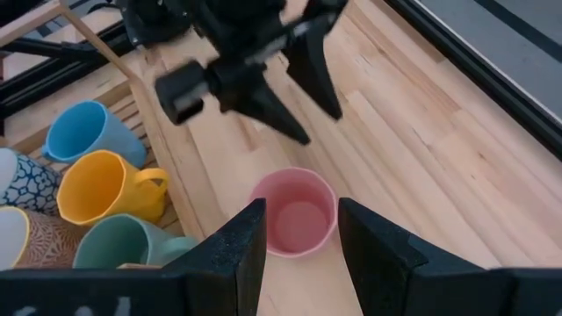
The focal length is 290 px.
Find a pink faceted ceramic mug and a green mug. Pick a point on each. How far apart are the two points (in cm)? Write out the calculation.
Pink faceted ceramic mug: pixel (291, 232), depth ≈ 35.1 cm
Green mug: pixel (124, 240), depth ≈ 32.2 cm
Difference in the image plane ≈ 19.1 cm
Depth difference = 35.1 - 32.2 = 2.9 cm
Distance = √(difference in the image plane² + depth difference²) = √(19.1² + 2.9²) = 19.3 cm
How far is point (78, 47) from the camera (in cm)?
52.1
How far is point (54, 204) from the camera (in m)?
0.388
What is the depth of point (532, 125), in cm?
34.3
